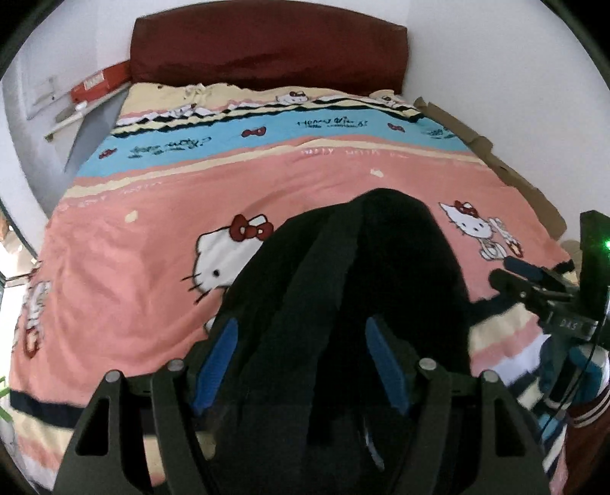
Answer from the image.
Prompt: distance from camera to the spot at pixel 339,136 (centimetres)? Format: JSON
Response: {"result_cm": 64.2}

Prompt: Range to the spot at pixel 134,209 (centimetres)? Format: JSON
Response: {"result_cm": 36.2}

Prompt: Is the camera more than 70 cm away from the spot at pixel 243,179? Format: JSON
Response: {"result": false}

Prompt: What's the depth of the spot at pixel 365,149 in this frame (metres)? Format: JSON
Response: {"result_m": 0.607}

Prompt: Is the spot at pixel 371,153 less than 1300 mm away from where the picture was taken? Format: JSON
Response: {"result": true}

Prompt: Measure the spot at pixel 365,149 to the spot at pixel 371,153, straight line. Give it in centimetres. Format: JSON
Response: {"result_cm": 2.6}

